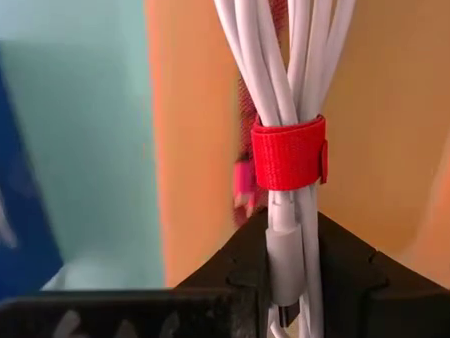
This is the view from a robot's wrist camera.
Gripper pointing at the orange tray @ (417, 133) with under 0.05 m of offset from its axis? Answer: no
